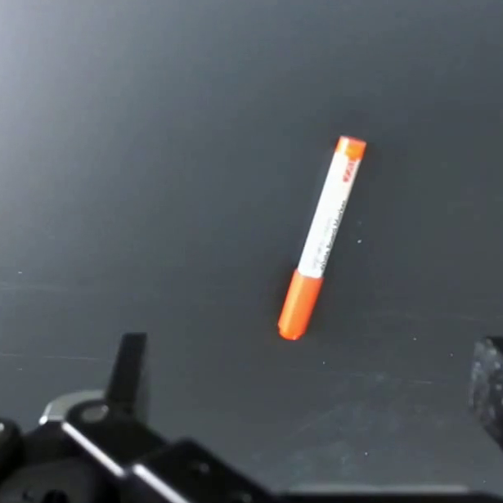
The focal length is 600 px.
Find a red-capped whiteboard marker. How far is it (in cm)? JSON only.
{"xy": [324, 230], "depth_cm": 38.6}
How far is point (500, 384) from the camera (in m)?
0.146
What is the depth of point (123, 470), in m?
0.096
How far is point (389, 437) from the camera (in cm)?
46.3
